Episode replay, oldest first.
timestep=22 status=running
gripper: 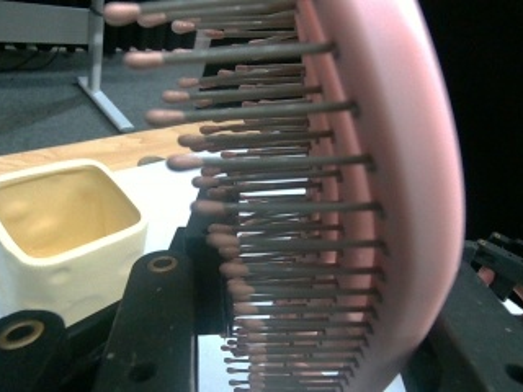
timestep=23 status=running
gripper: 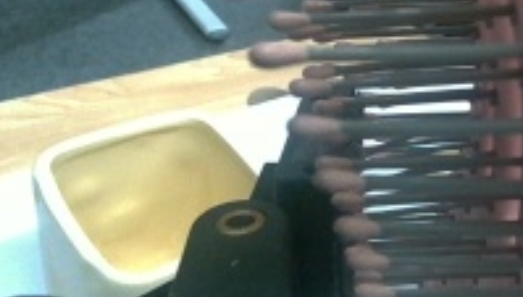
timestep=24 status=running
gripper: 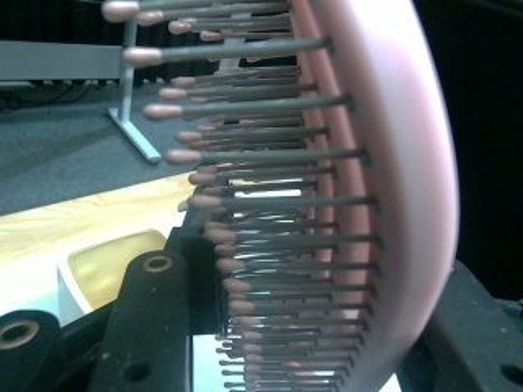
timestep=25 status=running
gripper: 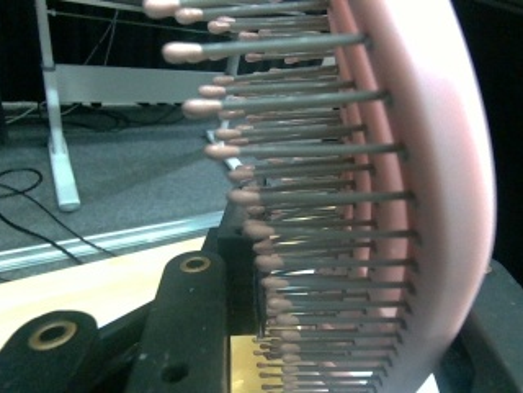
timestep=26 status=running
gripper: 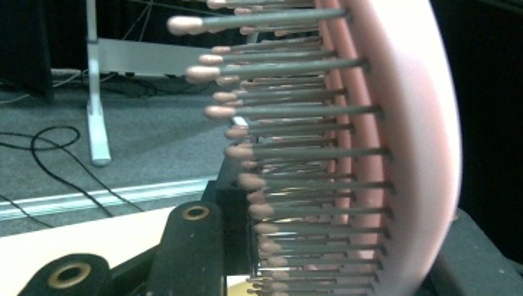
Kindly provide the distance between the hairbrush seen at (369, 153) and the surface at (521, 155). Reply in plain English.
The distance from the hairbrush seen at (369, 153) to the surface at (521, 155) is 125.2 cm.

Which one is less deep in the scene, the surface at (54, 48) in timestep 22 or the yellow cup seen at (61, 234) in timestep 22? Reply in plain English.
Of the two, the surface at (54, 48) in timestep 22 and the yellow cup seen at (61, 234) in timestep 22, the one nearest the camera is the yellow cup seen at (61, 234) in timestep 22.

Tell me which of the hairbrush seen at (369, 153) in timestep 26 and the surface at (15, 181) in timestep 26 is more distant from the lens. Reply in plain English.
Comparing the surface at (15, 181) in timestep 26 and the hairbrush seen at (369, 153) in timestep 26, the more distant object is the surface at (15, 181) in timestep 26.

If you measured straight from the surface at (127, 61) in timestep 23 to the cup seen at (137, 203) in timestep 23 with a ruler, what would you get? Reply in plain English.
Straight-line distance, the surface at (127, 61) in timestep 23 to the cup seen at (137, 203) in timestep 23: 125.9 cm.

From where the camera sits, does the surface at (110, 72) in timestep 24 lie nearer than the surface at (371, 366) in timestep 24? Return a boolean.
False

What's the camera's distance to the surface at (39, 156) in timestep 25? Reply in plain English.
Seen from the camera, the surface at (39, 156) in timestep 25 lies at a depth of 151.2 cm.

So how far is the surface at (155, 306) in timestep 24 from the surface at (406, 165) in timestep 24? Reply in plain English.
The actual distance between the surface at (155, 306) in timestep 24 and the surface at (406, 165) in timestep 24 is close to 4.8 cm.

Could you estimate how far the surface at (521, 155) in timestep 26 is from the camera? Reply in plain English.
Measured from the camera, the surface at (521, 155) in timestep 26 is 99.1 cm away.

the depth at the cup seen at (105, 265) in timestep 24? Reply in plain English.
The depth of the cup seen at (105, 265) in timestep 24 is 27.1 cm.

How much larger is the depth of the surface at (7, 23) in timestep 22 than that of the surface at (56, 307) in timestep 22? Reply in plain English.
Subtracting the depth of the surface at (56, 307) in timestep 22 from that of the surface at (7, 23) in timestep 22 gives 112.7 cm.

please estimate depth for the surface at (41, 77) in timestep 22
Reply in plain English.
The surface at (41, 77) in timestep 22 sits 166.6 cm from the camera.

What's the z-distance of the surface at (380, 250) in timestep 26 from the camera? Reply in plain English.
The camera's distance to the surface at (380, 250) in timestep 26 comes out to 6.2 cm.

